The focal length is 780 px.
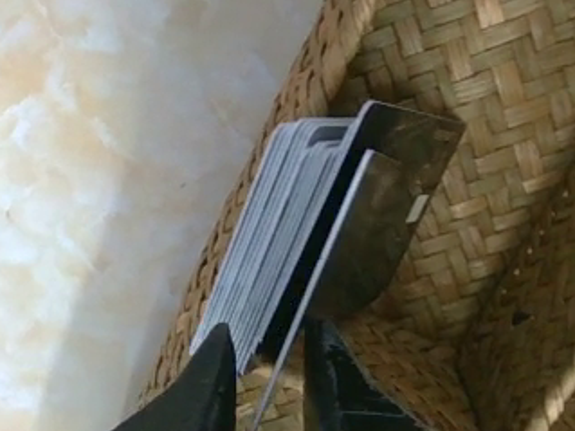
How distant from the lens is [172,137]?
226 millimetres

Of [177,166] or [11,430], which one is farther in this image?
[11,430]

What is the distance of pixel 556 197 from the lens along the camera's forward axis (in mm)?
224

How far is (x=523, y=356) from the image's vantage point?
20.3cm

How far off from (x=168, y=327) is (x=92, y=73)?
8.1 centimetres

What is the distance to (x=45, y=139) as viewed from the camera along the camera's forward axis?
226 mm

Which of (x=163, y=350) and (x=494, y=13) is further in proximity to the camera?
(x=163, y=350)

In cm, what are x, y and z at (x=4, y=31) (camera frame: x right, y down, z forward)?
(-7.9, -5.1, 21.6)

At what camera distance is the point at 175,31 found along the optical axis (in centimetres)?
21.6

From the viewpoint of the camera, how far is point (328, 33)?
0.576 ft

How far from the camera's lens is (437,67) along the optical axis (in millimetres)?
217

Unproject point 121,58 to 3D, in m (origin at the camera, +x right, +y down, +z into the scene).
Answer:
(-0.047, -0.044, 0.218)

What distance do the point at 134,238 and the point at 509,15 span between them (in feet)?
0.409

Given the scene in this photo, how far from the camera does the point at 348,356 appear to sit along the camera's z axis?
124 mm

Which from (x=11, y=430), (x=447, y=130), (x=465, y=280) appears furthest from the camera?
(x=11, y=430)

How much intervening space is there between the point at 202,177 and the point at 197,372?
119 mm

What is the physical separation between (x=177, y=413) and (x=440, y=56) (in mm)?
148

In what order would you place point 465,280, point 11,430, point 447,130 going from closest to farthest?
1. point 447,130
2. point 465,280
3. point 11,430

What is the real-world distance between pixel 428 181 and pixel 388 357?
0.050m

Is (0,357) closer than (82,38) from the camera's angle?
No

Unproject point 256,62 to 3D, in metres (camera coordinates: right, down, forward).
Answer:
(-0.009, -0.043, 0.219)

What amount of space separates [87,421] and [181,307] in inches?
2.09

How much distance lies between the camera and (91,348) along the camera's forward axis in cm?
24.7
